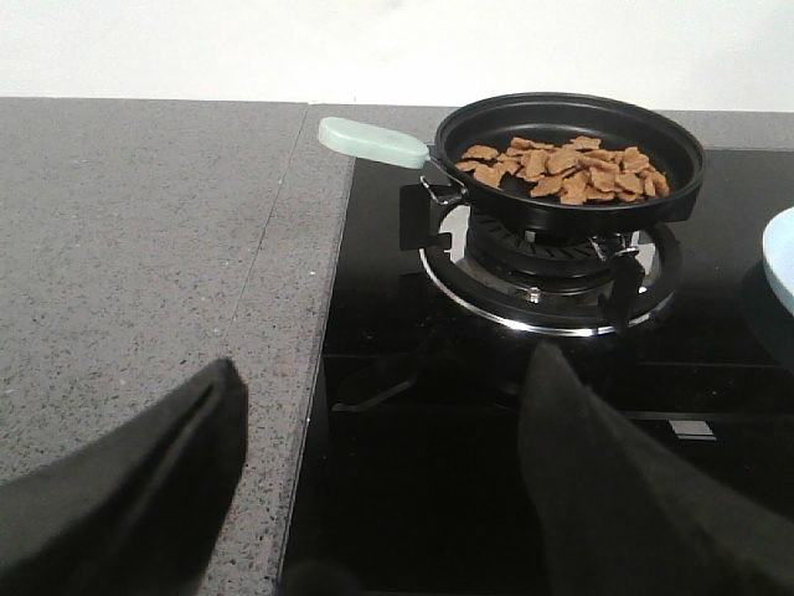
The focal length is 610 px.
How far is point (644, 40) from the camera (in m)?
0.617
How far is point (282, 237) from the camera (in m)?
0.462
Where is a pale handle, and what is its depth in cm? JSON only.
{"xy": [351, 137], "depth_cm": 32.7}
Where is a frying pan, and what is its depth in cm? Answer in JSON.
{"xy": [555, 118], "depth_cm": 45.5}
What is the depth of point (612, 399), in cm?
33.5
